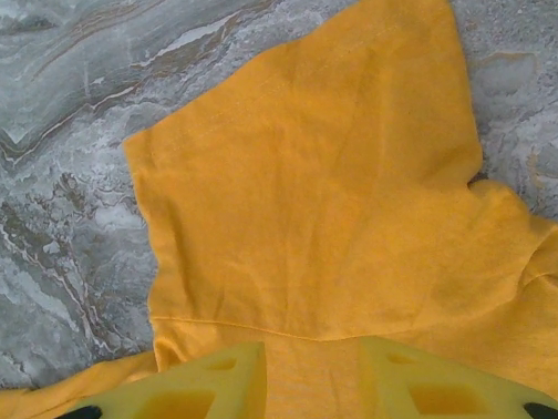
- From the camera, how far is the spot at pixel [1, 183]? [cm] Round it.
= 32
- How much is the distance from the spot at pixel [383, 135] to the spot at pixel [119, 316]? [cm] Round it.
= 19
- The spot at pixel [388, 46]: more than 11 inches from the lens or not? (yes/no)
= No
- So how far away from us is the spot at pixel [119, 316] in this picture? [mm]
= 265
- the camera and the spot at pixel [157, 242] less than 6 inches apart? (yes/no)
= No
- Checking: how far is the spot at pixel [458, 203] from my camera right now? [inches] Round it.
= 7
